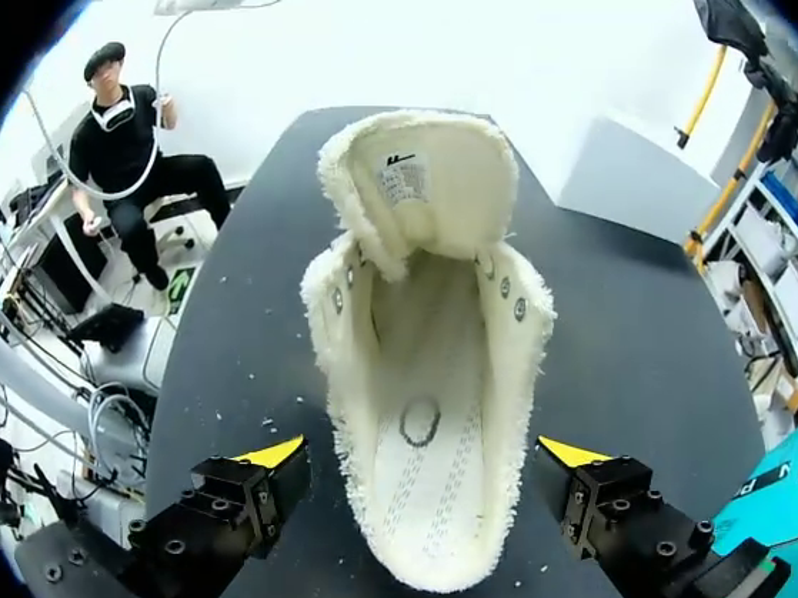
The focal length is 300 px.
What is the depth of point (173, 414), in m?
0.154
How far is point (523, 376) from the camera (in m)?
0.114
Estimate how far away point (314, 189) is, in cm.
29.7
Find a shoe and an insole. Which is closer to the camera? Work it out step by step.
Shoe: pixel (430, 314), depth ≈ 21.1 cm
Insole: pixel (427, 481), depth ≈ 15.2 cm
Comparison: 15.2 < 21.1
Closer: insole
